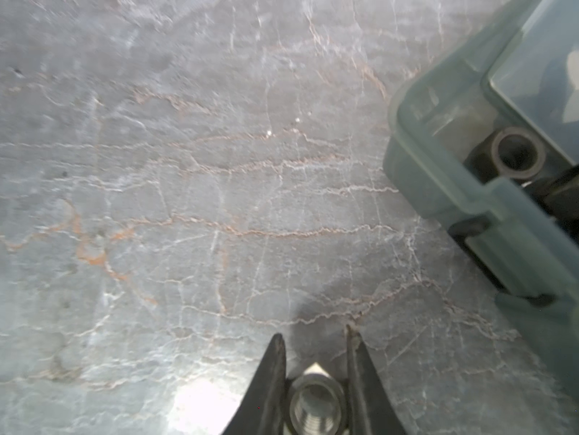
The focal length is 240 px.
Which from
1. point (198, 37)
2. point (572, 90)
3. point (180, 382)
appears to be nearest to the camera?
point (572, 90)

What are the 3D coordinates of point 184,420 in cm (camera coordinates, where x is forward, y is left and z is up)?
(11.3, 4.4, -8.0)

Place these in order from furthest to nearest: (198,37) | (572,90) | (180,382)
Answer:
(198,37) → (180,382) → (572,90)

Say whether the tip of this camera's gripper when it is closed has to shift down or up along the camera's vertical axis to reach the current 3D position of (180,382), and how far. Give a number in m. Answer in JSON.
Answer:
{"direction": "down", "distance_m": 0.020}

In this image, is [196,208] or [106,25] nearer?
[196,208]

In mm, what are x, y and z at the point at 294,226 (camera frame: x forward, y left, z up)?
(116, -3, -4)

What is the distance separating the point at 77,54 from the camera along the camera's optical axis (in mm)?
159

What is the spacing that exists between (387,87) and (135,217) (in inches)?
5.54

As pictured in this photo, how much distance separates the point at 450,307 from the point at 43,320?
18.8 cm

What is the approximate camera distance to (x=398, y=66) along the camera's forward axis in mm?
117

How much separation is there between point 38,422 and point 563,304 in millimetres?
203

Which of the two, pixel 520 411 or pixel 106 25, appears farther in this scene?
pixel 106 25

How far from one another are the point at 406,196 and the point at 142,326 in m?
0.133

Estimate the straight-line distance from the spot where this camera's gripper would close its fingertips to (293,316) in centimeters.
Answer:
1.7

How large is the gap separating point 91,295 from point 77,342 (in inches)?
0.79

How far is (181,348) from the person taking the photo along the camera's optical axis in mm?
118

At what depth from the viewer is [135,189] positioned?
13.6 centimetres

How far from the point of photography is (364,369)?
0.250 feet

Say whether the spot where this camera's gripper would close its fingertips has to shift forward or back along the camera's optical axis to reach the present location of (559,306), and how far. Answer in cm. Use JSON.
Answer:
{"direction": "back", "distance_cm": 4.0}

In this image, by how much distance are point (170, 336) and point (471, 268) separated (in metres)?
0.136

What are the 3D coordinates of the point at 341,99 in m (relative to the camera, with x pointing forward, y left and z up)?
(0.121, -0.027, 0.056)

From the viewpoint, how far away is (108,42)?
6.14 inches

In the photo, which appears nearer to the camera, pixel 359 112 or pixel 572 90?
pixel 572 90

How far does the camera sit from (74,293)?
0.436ft

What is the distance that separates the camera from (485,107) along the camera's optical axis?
100 millimetres

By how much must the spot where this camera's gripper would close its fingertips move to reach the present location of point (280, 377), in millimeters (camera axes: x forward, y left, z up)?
(-18, 12, 1)

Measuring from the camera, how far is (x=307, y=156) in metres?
0.119
